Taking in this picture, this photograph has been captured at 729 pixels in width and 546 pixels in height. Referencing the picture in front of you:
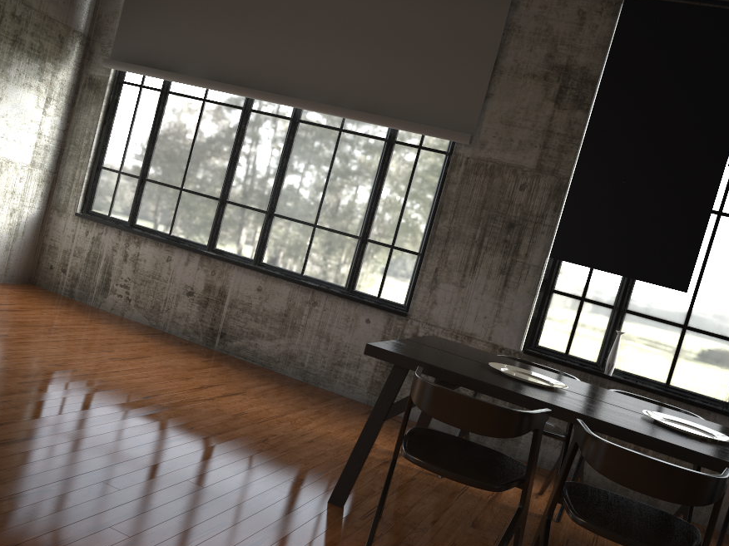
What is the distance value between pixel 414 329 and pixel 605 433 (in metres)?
3.42

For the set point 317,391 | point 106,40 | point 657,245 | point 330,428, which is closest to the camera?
point 330,428

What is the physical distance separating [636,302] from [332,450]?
3.11m

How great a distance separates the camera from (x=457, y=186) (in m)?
7.19

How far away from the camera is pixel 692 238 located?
6476mm

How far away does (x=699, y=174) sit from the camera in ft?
21.3

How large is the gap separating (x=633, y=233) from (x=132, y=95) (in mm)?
5780

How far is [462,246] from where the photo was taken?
7144 mm

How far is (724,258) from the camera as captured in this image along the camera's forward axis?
6457 mm

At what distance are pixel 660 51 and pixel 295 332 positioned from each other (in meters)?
4.37

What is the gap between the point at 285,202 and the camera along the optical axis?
7.92m

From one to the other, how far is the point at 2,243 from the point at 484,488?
6.78 metres

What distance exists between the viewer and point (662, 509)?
6431 millimetres

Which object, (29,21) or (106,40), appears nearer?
(29,21)

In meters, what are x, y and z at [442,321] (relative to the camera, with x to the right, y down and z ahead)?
(0.76, 0.47, 7.17)

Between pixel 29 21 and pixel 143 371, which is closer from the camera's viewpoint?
pixel 143 371

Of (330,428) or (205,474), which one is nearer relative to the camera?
(205,474)

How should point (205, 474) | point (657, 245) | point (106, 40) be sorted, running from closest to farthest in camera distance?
point (205, 474)
point (657, 245)
point (106, 40)

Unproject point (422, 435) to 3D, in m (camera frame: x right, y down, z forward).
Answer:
(0.34, 0.94, 4.27)

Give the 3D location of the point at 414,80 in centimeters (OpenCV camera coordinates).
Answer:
(50, -191, 735)

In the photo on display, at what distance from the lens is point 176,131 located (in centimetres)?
844

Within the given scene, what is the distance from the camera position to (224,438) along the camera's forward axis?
5.12 meters

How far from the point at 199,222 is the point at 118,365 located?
2.42m
